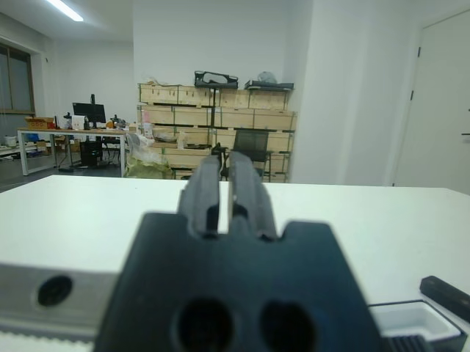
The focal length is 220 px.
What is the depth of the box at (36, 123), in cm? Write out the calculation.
True size: about 40.2 cm
Edge pixels: (27, 123), (53, 123)
Size in pixels = 53 - 27 = 26 px
Depth = focal length * true size / size in pixels = 220 * 40.2 / 26 = 340.2 cm
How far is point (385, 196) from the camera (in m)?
0.661
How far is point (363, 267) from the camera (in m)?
0.301
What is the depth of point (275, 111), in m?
2.822
